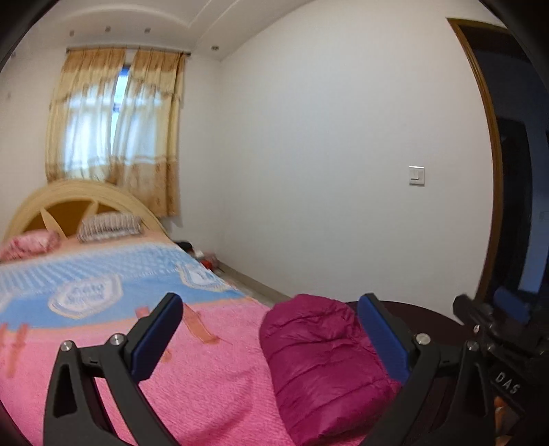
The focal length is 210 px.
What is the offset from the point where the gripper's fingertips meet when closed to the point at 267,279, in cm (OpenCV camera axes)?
(-0.6, 35.0, 161.8)

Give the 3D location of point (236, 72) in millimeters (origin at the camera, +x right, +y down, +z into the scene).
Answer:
(-333, -1681, 1708)

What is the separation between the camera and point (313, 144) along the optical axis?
1243mm

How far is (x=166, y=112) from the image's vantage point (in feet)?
5.424

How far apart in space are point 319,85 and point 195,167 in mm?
1453

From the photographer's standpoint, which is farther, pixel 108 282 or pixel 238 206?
pixel 238 206

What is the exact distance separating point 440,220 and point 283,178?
1.058 m

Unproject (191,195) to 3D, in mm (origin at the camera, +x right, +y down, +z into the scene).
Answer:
(-795, -396, 2043)

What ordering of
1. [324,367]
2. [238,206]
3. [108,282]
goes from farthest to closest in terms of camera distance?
[238,206]
[108,282]
[324,367]

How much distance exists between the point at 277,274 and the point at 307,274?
12.00 inches

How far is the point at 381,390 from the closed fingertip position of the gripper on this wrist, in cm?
20.5

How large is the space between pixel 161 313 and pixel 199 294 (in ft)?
1.903

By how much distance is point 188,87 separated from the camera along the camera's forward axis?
5.822ft

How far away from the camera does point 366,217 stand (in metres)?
1.052

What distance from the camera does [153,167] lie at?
5.607 ft

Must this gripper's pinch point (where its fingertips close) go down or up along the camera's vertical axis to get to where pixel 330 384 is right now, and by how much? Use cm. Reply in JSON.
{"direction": "down", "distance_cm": 15.3}

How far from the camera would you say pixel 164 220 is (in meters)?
1.910

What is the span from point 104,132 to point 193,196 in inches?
45.62

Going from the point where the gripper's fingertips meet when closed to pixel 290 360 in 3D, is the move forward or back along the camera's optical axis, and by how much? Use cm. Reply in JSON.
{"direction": "forward", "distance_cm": 13.8}

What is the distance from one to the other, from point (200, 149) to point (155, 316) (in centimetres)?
224.8

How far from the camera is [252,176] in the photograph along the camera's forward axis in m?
1.710

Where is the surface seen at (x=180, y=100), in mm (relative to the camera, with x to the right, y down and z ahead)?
(-913, -1379, 1722)

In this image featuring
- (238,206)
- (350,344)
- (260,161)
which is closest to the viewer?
(350,344)

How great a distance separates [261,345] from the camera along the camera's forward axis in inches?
13.46

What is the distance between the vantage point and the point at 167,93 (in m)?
1.603

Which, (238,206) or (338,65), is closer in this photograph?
(338,65)

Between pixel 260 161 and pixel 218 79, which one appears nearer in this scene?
pixel 260 161
